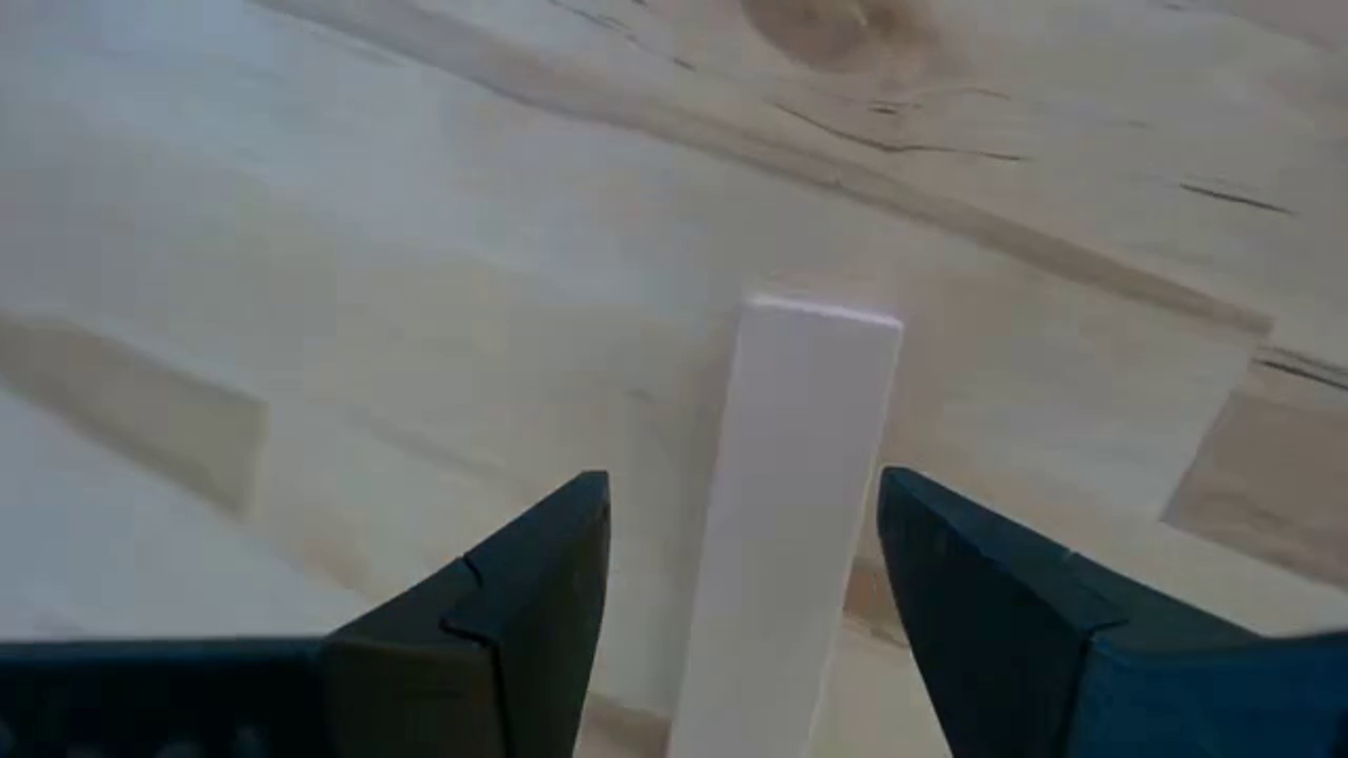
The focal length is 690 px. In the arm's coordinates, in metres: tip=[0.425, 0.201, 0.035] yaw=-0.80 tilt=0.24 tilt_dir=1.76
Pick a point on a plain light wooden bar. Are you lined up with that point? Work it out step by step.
Plain light wooden bar: at (790, 506)
Where the gripper would land: (770, 443)
Offset right in the image ~ 0.004 m
Offset up in the image ~ -0.013 m
Image right, in the arm's axes = (cos(yaw), sin(yaw)) = (cos(-0.80), sin(-0.80)) = (0.697, -0.717)
Image up, in the arm's axes = (-sin(yaw), cos(yaw)) = (0.717, 0.697)
Move = offset right * image right + offset up * image up = 0.004 * (0.697, -0.717) + (-0.013) * (0.717, 0.697) = (-0.007, -0.012) m
Goal = tip + move = (0.425, 0.201) + (-0.007, -0.012) = (0.418, 0.189) m
Length of the move = sqrt((-0.007)**2 + (-0.012)**2) = 0.014 m
Lined up (within 0.02 m)? 0.014 < 0.02, so yes
